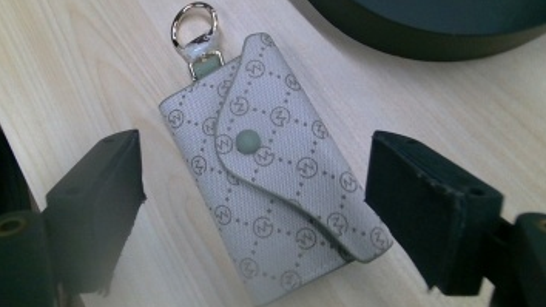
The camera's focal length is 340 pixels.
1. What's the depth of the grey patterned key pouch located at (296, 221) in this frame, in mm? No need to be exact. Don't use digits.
One hundred thirty-nine millimetres.
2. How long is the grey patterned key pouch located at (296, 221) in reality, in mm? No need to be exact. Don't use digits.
One hundred millimetres.
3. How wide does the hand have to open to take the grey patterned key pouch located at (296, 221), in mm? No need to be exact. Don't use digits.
Sixty-two millimetres.
